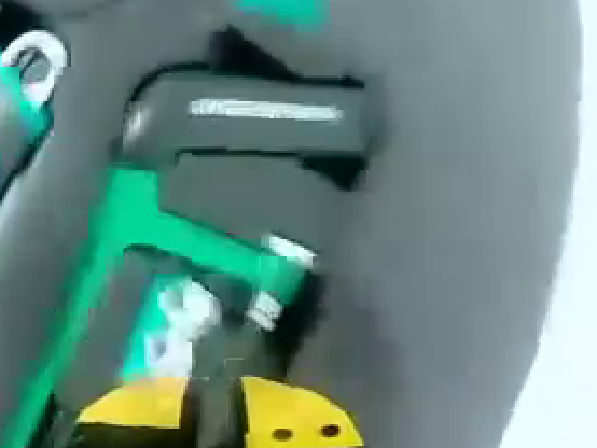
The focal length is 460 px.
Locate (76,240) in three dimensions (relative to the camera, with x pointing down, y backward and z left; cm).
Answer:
(0.6, -13.1, 6.9)

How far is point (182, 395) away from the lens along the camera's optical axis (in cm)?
9.4

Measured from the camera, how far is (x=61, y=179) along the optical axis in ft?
0.419

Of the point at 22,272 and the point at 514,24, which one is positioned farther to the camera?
the point at 514,24

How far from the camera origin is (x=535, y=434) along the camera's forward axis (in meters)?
0.287

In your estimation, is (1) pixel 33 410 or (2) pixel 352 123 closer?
(1) pixel 33 410

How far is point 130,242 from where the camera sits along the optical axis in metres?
0.143

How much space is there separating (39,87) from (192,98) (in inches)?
2.06

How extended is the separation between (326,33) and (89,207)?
0.486 feet

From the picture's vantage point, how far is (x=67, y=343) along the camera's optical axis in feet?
0.426

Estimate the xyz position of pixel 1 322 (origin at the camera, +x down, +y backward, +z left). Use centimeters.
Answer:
(3.4, -11.8, 9.0)

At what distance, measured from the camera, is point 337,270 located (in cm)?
18.1

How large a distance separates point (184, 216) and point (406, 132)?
13.9 centimetres

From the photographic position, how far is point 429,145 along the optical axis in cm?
24.9

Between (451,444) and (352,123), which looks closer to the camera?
(352,123)

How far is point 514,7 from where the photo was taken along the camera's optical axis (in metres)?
0.315

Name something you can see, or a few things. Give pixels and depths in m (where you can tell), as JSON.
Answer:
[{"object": "toolbox", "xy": [399, 171]}, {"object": "black handle", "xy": [238, 117], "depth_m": 0.157}]

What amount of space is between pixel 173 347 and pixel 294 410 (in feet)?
0.223
